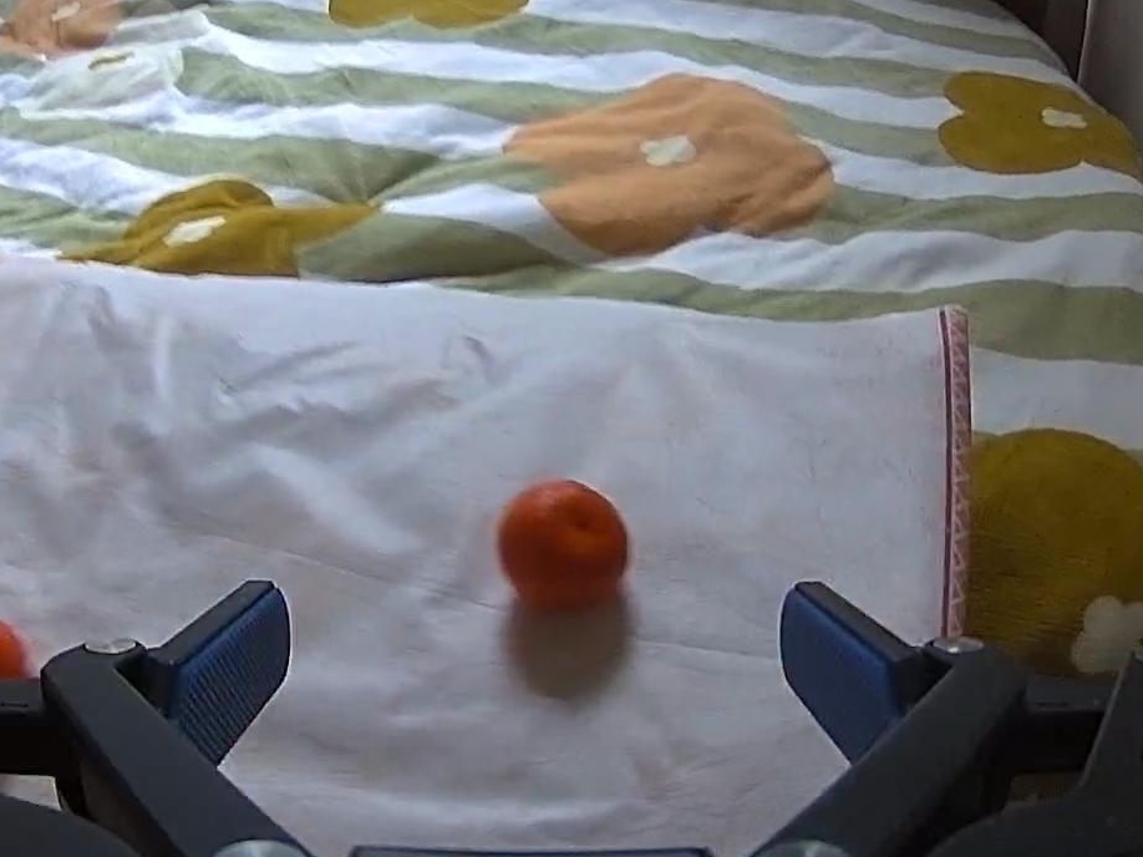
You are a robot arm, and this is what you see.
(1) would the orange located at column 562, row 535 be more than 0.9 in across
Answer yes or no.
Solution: Yes.
